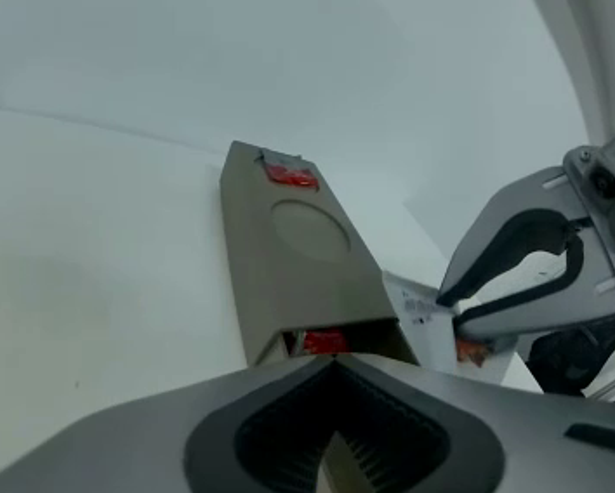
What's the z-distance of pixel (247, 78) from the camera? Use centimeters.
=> I'd estimate 33.2 cm.
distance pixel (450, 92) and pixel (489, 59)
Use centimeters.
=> 11.2 cm or so.
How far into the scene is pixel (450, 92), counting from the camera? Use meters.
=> That's 0.416 m.
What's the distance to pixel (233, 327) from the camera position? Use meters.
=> Its depth is about 0.211 m.
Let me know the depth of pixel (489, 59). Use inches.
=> I'd estimate 14.7 in.
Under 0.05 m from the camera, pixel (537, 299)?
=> Nope
